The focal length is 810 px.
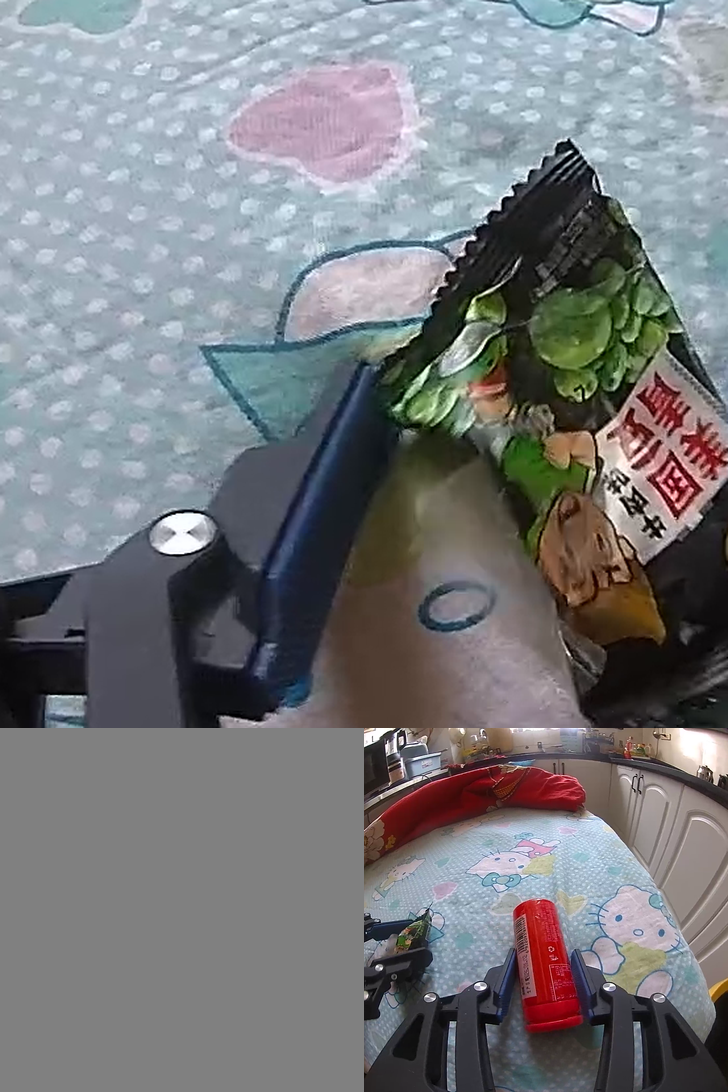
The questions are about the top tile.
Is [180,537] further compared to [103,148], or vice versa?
[103,148]

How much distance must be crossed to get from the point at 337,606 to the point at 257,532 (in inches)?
1.25

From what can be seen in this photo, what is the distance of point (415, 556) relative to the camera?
118mm

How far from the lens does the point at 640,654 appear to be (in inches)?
3.97

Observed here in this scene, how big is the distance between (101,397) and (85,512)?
1.9 centimetres

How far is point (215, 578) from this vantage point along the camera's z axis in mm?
84

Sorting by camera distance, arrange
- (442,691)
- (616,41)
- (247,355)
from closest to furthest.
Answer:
1. (442,691)
2. (247,355)
3. (616,41)

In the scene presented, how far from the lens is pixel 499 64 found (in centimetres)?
15.9

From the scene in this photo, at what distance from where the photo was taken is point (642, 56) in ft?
0.524

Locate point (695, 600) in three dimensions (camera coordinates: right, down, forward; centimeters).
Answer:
(4.2, 3.3, 9.9)

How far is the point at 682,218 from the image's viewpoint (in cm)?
14.2

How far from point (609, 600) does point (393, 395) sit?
4.2 cm

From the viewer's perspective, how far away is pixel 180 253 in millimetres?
140

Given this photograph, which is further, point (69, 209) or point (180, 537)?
point (69, 209)

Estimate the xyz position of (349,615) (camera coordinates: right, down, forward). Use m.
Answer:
(-0.003, 0.037, 0.115)

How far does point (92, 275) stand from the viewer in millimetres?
139

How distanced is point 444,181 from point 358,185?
16 mm

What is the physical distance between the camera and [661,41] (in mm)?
162

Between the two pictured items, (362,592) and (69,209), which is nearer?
(362,592)

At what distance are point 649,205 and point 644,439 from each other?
2.29 inches

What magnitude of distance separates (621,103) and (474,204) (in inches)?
1.65

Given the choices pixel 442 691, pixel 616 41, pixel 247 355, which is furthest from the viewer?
pixel 616 41

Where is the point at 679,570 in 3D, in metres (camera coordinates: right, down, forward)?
(0.040, 0.029, 0.101)
